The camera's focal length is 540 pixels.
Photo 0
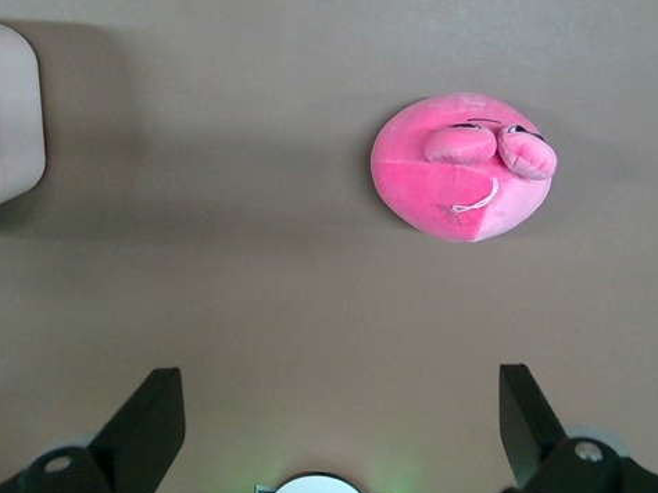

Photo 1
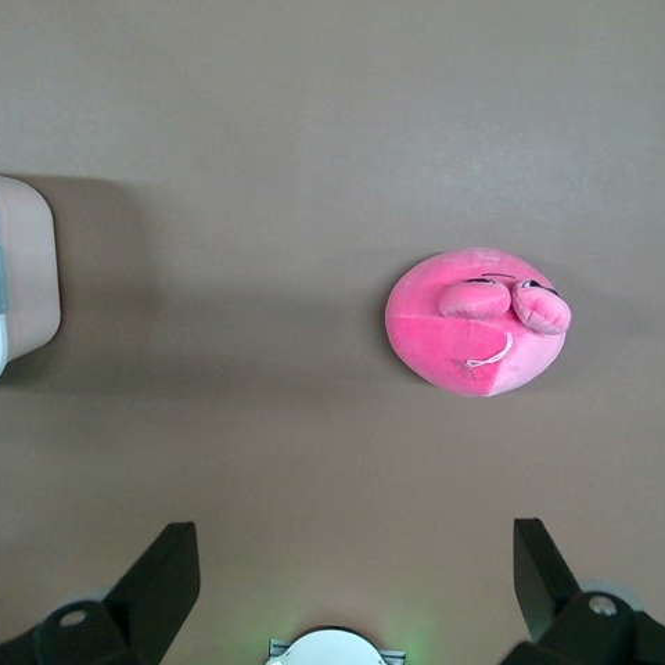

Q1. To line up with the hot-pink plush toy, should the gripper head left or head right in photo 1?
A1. right

